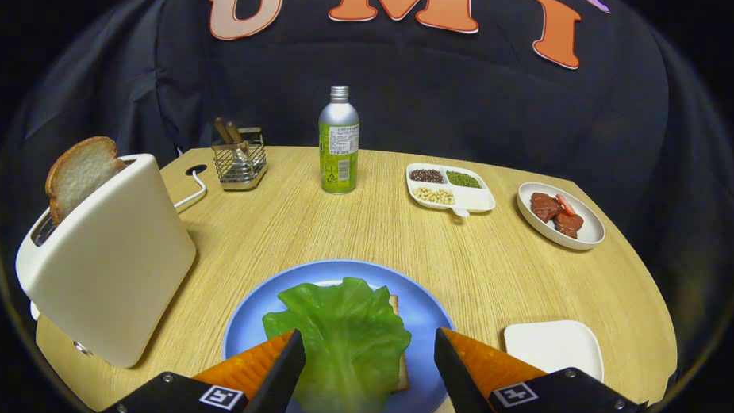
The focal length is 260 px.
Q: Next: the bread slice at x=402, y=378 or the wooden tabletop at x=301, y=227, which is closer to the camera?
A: I'd say the bread slice.
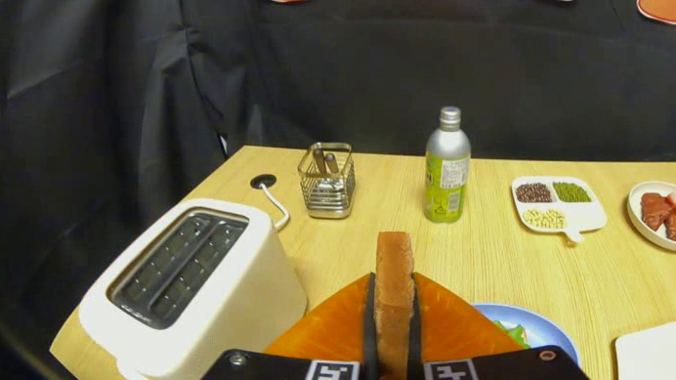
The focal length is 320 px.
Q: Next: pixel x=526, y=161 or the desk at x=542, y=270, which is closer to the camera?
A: I'd say the desk at x=542, y=270.
